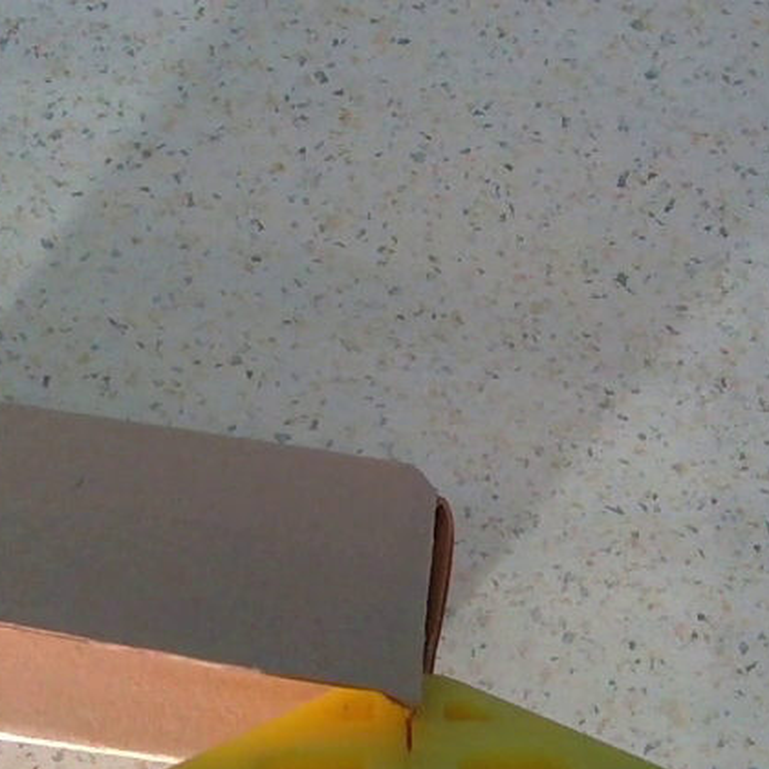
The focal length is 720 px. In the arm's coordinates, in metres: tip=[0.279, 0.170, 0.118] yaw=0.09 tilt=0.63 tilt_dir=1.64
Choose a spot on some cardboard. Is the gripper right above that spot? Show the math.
Cardboard: at (37, 575)
Where the gripper would land: (405, 636)
Error right in the picture ≈ -0.046 m
Error up in the picture ≈ 0.018 m
Picture right, in the arm's axes = (cos(yaw), sin(yaw)) = (cos(0.09), sin(0.09)) = (0.996, 0.090)
Picture up, in the arm's axes = (-sin(yaw), cos(yaw)) = (-0.090, 0.996)
Move = error right × picture right + error up × picture up = -0.046 × (0.996, 0.090) + 0.018 × (-0.090, 0.996) = (-0.047, 0.014) m
New position = tip + move = (0.279, 0.170) + (-0.047, 0.014) = (0.232, 0.184) m
Length of the move = √((-0.047)² + 0.014²) = 0.049 m
Lined up (within 0.02 m)? 0.049 ≥ 0.02, so no
